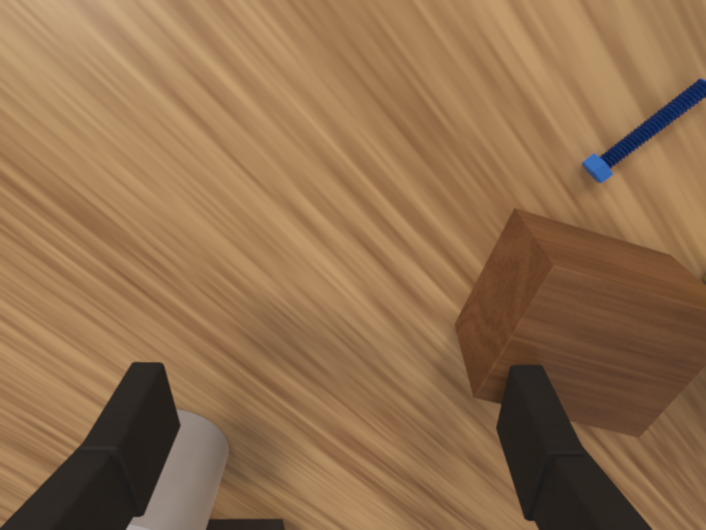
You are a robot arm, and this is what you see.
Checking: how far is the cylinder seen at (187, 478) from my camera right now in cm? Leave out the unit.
16.7
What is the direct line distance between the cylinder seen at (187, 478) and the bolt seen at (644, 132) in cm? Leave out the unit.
18.3
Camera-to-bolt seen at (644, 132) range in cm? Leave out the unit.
12.2
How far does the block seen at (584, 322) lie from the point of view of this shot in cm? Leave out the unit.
11.8
